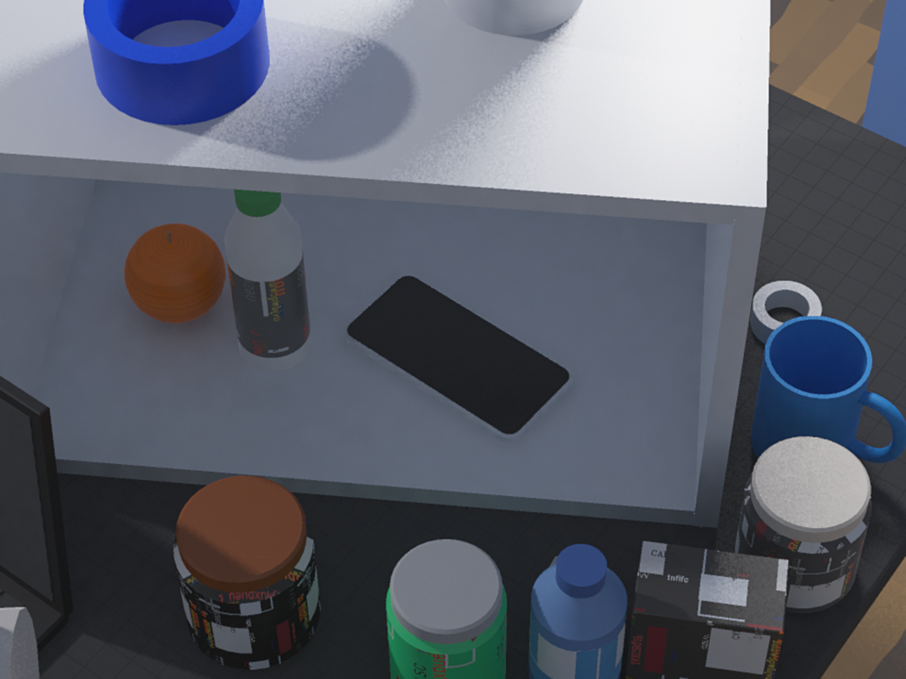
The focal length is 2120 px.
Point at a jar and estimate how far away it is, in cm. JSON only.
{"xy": [446, 614], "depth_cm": 124.7}
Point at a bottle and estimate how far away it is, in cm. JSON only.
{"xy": [578, 618], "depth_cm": 125.7}
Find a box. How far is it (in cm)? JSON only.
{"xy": [706, 614], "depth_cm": 126.7}
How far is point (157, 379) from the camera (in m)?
1.478
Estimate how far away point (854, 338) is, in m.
1.402
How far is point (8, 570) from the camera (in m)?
1.372
